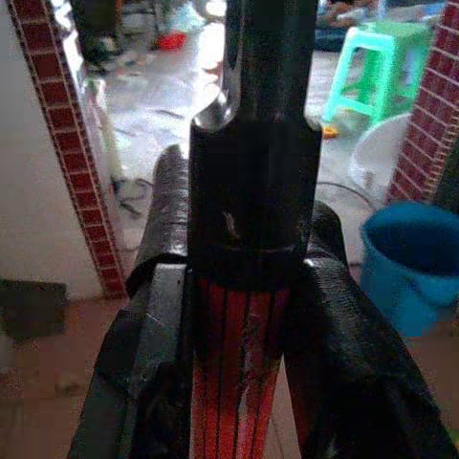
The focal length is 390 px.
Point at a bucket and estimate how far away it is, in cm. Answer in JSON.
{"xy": [405, 289], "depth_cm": 84.3}
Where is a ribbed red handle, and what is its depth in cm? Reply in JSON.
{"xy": [238, 354], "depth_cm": 8.0}
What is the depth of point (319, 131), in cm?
6.2
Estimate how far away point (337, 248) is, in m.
0.098
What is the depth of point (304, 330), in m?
0.069
